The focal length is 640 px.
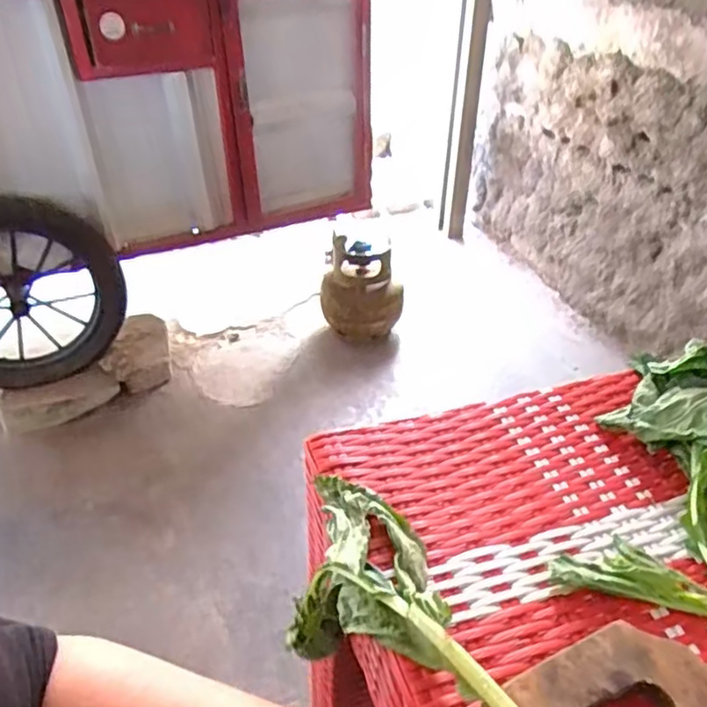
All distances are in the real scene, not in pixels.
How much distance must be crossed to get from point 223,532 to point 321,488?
38.94 inches

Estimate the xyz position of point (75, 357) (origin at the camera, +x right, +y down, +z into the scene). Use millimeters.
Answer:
(-678, 11, 1587)

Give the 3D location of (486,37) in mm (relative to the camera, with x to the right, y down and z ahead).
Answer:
(474, -1127, 2300)

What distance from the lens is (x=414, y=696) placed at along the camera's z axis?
13.82 inches

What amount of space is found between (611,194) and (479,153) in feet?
2.417

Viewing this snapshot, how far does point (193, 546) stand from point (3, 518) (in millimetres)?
426

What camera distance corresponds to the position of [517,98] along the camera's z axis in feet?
7.533

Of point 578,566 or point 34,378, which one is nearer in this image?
point 578,566

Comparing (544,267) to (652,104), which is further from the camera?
(544,267)

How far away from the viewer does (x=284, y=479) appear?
1474 millimetres

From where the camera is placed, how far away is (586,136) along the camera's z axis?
6.468 ft

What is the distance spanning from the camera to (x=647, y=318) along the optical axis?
5.891 ft

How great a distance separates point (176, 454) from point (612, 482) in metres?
1.278

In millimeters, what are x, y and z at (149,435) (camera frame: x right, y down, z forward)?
(-503, 202, 1601)

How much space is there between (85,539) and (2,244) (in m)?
0.657

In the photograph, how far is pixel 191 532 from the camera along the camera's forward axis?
1.356 metres

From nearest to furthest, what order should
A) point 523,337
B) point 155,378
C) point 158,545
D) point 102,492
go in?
point 158,545 < point 102,492 < point 155,378 < point 523,337

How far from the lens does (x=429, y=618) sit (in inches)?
14.06

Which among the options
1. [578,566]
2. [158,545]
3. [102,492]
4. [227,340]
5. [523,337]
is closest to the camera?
[578,566]

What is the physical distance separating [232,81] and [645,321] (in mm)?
1295

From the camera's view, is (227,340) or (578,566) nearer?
(578,566)

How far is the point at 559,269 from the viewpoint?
217.3 cm

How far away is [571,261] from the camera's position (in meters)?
2.110
